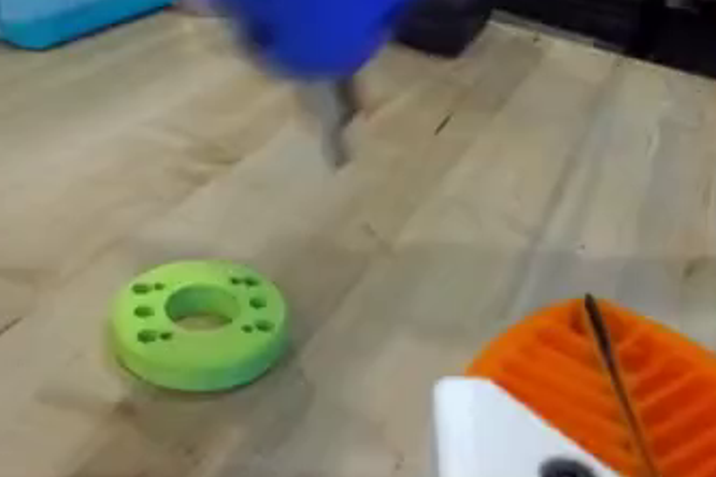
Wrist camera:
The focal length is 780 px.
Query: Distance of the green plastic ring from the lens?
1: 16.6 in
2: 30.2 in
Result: 1
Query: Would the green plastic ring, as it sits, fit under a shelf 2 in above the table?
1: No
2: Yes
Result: 2
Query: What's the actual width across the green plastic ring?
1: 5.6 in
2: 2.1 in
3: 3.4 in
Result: 3
